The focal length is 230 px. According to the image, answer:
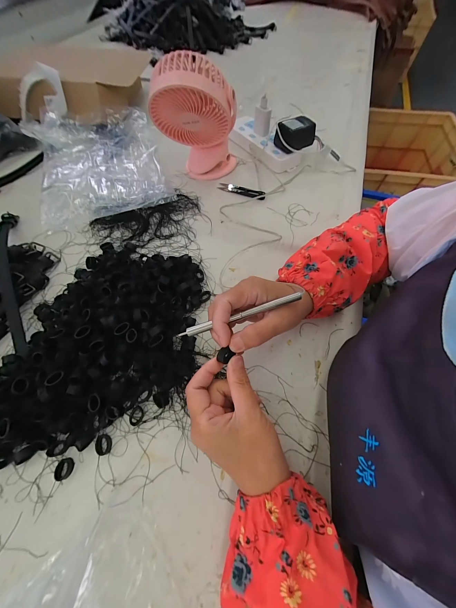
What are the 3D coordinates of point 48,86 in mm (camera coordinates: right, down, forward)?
(-398, -481, 500)

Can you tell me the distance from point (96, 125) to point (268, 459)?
72.5cm

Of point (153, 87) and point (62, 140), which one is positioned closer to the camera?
point (153, 87)

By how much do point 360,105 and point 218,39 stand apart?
0.559m

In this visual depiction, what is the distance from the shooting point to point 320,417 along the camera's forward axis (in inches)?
10.85

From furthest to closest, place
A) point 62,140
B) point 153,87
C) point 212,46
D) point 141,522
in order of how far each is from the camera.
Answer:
point 212,46 → point 62,140 → point 153,87 → point 141,522

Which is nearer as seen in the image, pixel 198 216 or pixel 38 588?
pixel 38 588

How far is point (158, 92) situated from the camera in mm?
335

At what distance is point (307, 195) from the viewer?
0.457 metres

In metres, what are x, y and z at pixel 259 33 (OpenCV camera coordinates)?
(0.124, -1.064, 0.888)

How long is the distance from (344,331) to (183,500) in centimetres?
28.9

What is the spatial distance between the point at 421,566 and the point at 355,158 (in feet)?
2.663

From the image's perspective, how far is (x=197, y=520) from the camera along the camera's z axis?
234 mm

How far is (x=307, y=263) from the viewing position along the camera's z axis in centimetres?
27.9

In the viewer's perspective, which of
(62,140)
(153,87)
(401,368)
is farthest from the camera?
(62,140)

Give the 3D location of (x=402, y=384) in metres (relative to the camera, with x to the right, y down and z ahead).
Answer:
(0.133, 0.062, 0.172)

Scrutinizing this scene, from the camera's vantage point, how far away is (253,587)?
0.161 meters

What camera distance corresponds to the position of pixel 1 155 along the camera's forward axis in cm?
47.8

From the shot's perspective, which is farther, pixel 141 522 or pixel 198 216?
pixel 198 216

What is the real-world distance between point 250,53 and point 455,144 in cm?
106.6

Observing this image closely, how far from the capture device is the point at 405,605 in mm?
136

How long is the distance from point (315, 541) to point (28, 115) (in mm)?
843

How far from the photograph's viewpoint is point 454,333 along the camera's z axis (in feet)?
0.236
